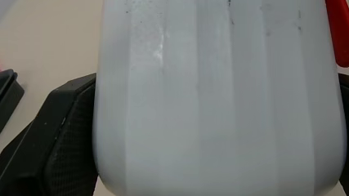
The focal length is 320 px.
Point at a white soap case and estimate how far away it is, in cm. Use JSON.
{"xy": [215, 97], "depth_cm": 6.9}
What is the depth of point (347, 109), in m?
0.078
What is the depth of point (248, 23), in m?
0.074
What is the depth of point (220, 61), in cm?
7.1
